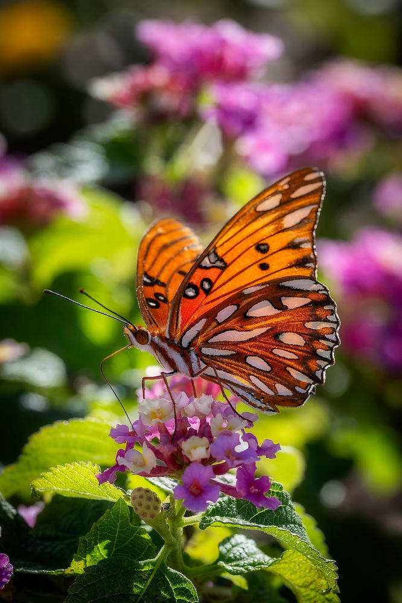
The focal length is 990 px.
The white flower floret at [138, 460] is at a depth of 6.4 inches.
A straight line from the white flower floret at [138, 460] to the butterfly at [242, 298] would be 1.8 inches long.
